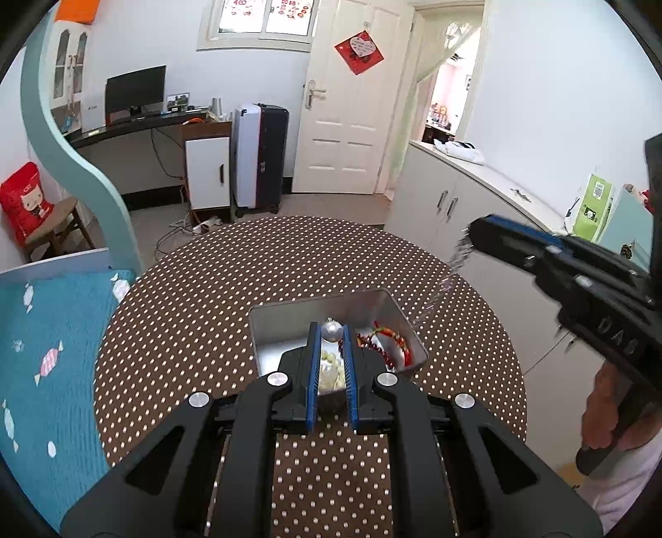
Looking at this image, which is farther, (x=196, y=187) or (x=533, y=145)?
(x=196, y=187)

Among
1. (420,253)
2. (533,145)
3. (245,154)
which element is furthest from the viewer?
(245,154)

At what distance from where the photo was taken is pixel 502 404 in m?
0.227

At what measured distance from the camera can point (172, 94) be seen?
1.285 m

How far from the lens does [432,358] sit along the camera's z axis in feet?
0.913

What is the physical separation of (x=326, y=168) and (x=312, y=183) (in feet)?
0.612

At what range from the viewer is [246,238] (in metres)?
0.404

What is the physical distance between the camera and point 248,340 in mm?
261

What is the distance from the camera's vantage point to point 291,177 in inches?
84.24

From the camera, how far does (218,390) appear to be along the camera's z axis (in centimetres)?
20.9

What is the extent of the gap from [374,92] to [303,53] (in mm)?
675

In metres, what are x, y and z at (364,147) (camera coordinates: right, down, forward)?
(0.289, -1.059, 2.086)

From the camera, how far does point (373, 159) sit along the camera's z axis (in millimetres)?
2189

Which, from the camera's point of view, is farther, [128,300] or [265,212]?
[265,212]

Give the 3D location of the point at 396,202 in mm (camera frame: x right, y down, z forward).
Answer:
(367, -362, 1384)

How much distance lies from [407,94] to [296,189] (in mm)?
1355

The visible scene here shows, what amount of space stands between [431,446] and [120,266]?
0.892 m
